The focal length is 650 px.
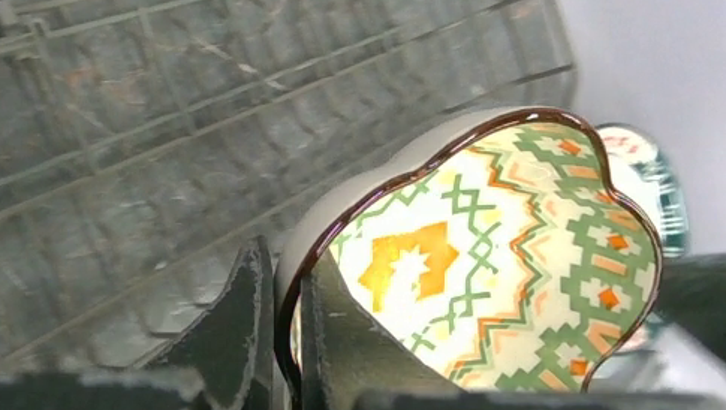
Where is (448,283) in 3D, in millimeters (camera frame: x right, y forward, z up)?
(22, 178, -21)

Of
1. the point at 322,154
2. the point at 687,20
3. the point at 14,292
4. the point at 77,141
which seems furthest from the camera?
the point at 687,20

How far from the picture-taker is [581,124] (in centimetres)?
13.7

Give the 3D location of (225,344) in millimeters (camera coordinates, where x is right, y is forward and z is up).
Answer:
(-19, 86, -19)

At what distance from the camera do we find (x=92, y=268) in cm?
30.4

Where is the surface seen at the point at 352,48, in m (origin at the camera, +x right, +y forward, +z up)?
(-0.008, 0.429, 0.105)

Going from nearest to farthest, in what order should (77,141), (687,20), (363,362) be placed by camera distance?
(363,362), (77,141), (687,20)

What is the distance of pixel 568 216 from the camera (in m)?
0.162

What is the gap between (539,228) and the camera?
0.169 metres

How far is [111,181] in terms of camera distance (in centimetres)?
31.3

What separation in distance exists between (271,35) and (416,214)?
0.860 ft

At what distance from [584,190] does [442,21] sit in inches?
15.42

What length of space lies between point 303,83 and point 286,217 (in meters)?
0.088

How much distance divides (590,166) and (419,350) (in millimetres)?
68

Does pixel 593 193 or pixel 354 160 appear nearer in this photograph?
pixel 593 193

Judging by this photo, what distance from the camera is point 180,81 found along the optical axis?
1.133 feet

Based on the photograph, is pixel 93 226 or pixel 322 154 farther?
pixel 322 154

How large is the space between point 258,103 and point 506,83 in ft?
0.904

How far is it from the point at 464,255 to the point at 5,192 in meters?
0.215

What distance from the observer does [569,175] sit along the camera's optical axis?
0.499 feet

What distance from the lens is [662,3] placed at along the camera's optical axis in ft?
2.015

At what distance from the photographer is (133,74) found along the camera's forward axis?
1.069 feet

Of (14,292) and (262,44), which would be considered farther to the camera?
(262,44)
